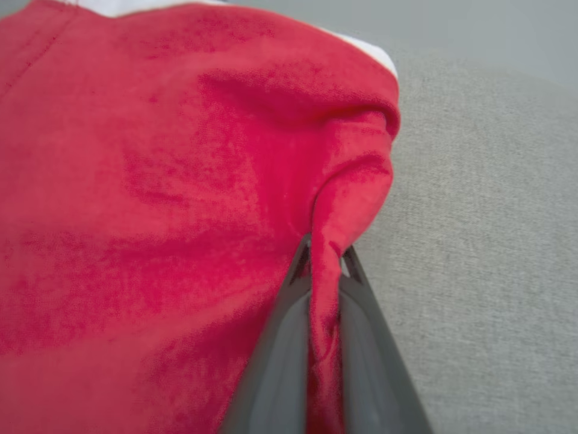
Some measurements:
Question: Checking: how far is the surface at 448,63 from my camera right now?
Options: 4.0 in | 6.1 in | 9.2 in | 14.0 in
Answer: 9.2 in

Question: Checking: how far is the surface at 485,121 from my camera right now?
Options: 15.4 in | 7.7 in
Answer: 7.7 in

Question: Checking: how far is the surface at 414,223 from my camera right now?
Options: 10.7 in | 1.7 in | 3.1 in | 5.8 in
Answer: 5.8 in

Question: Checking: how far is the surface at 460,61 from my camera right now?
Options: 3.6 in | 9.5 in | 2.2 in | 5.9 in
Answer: 9.5 in

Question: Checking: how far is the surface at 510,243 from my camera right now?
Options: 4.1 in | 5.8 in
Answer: 5.8 in

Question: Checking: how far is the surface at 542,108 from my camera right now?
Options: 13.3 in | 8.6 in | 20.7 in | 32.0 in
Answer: 8.6 in

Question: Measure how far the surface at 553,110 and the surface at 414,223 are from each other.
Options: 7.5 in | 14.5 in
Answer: 7.5 in

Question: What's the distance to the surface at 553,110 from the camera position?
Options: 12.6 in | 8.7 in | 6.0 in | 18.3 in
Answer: 8.7 in

